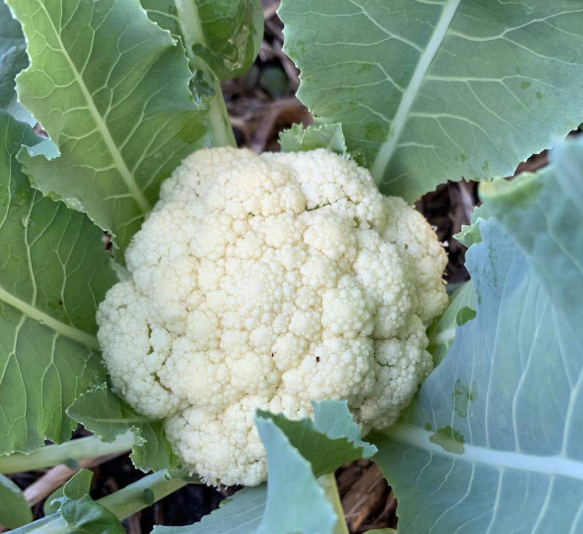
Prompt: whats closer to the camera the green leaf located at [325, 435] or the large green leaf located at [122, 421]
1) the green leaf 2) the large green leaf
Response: 1)

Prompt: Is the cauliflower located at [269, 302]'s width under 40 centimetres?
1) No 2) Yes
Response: 2)

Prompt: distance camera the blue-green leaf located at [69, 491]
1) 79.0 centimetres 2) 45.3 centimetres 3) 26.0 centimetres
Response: 2)

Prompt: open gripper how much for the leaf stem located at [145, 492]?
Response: 1.4 centimetres

